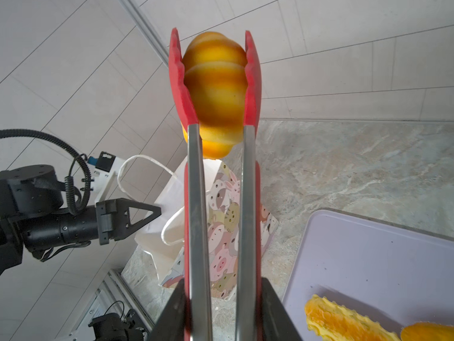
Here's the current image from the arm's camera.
To put the ridged golden bread where the lilac tray near column 383, row 261 is, should it go right or left in the photo? right
So to get the ridged golden bread to the lilac tray near column 383, row 261, are we moving it closer to the camera or farther from the camera? farther
Considering only the vertical axis of the image, is the ridged golden bread down or up from the lilac tray near column 383, row 261? up
